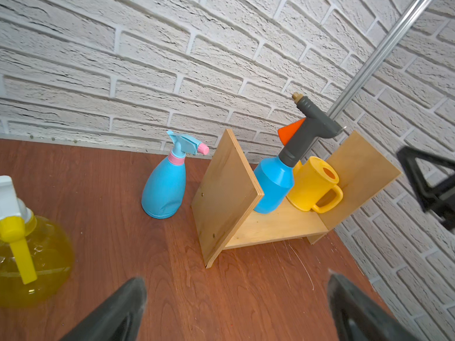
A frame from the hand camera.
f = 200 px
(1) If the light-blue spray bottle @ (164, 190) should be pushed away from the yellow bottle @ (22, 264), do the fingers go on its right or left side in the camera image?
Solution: left
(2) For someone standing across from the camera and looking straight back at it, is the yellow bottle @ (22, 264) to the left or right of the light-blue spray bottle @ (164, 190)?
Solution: right
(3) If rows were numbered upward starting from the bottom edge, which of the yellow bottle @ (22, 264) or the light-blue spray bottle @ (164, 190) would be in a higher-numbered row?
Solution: the light-blue spray bottle
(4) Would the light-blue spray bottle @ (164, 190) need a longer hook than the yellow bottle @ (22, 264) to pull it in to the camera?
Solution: yes
